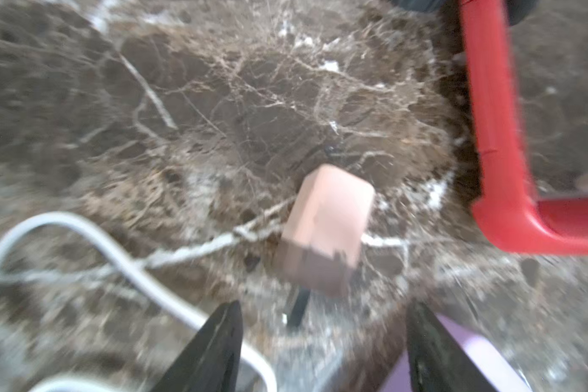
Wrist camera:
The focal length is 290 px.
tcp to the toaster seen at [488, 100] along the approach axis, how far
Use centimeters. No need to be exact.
9 cm

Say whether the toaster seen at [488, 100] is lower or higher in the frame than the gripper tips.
higher

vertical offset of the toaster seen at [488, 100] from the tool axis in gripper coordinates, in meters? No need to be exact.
0.04 m up

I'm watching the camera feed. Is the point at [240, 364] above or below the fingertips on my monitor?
below

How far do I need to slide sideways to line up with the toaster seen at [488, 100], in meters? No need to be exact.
0.09 m right

